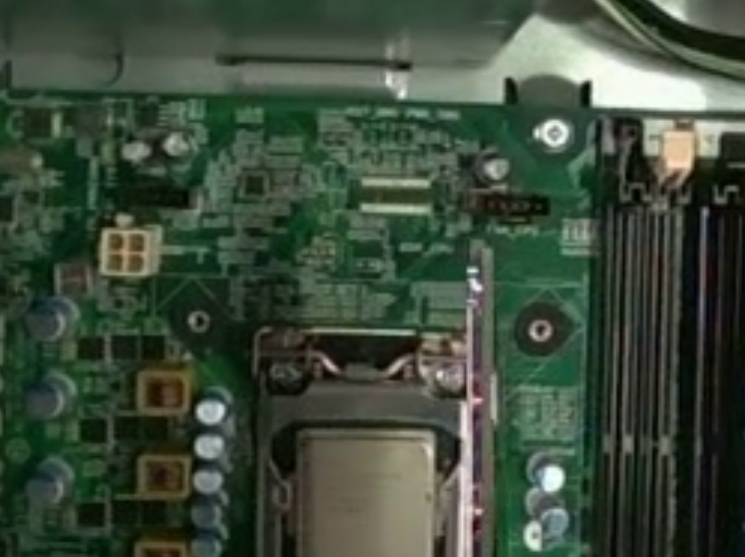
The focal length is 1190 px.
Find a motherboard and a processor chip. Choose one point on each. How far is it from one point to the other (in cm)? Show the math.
Motherboard: pixel (228, 378), depth ≈ 26.0 cm
Processor chip: pixel (369, 480), depth ≈ 25.5 cm
Offset across the image ≈ 3.7 cm
Depth offset = 26.0 − 25.5 = 0.5 cm
Distance = √(offset across the image² + depth offset²) = √(3.7² + 0.5²) = 3.7 cm
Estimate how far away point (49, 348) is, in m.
0.26
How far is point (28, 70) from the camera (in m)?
0.27
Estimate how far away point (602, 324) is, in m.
0.26
